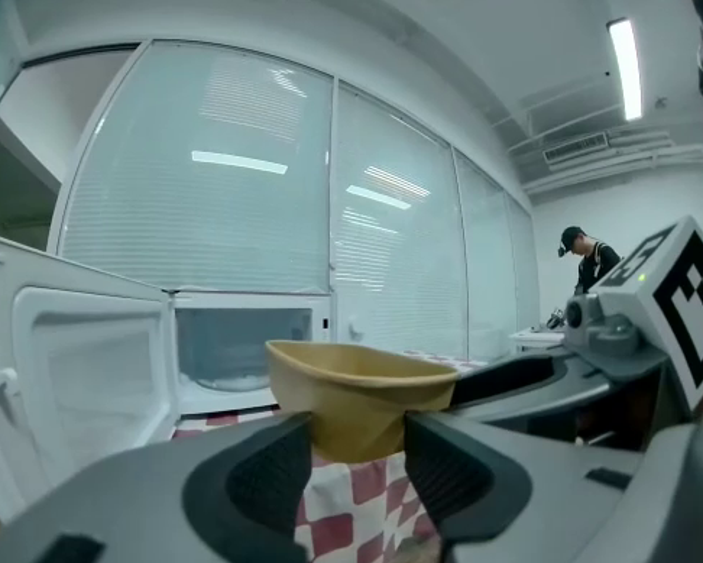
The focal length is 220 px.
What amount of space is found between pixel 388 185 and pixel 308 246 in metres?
0.605

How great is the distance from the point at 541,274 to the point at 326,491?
11.698 ft

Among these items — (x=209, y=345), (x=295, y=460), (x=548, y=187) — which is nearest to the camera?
(x=295, y=460)

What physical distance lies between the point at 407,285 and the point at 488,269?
0.994m

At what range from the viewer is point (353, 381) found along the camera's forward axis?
0.101 m

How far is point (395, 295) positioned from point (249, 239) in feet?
2.332

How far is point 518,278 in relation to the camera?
2.028 metres

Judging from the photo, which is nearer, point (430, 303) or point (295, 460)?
point (295, 460)

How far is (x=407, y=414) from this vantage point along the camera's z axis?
0.329 feet

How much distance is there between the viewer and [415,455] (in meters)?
0.088

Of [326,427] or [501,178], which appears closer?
[326,427]

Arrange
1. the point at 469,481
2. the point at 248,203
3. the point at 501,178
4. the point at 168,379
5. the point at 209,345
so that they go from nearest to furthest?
the point at 469,481
the point at 168,379
the point at 209,345
the point at 248,203
the point at 501,178

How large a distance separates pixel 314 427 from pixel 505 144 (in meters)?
3.887

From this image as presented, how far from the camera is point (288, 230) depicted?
2.775 ft

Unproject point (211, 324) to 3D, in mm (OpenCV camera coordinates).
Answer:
(-416, 119, 579)

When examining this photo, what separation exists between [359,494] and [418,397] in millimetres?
249

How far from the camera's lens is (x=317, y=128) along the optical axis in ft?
3.195

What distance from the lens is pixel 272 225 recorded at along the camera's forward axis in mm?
816

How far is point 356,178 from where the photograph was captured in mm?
1053

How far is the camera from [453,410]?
4.13 inches

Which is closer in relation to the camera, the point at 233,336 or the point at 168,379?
the point at 168,379

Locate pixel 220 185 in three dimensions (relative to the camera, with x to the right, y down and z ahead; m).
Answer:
(-0.483, -0.364, 0.728)

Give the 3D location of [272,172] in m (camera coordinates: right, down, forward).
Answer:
(-0.320, -0.448, 0.838)
